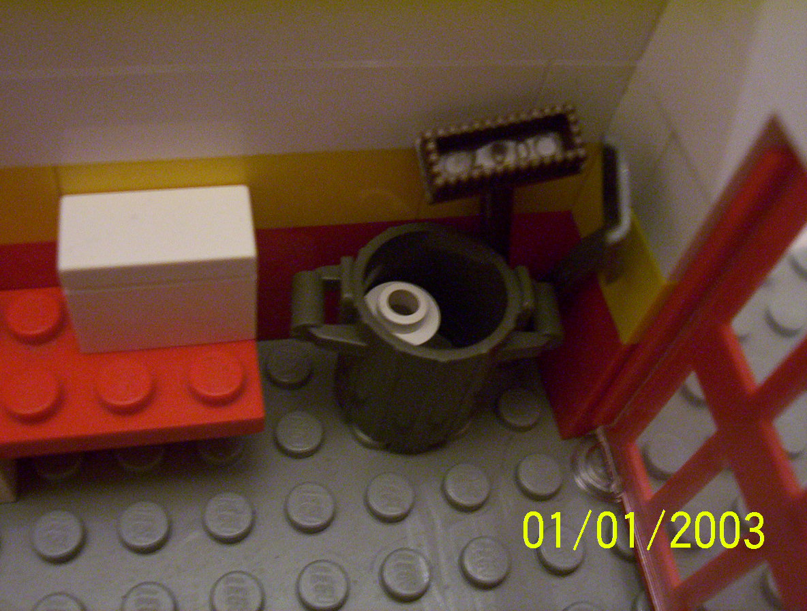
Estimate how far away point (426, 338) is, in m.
0.09
